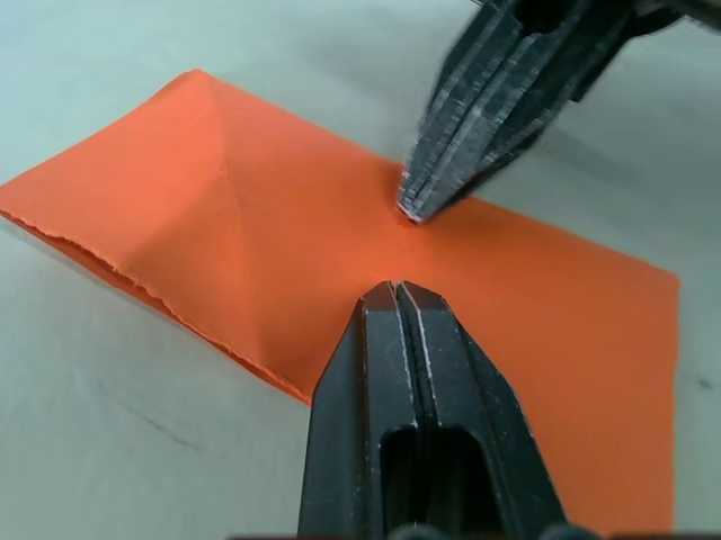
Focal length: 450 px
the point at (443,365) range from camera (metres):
0.066
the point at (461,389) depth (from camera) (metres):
0.063
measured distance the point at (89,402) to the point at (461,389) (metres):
0.078
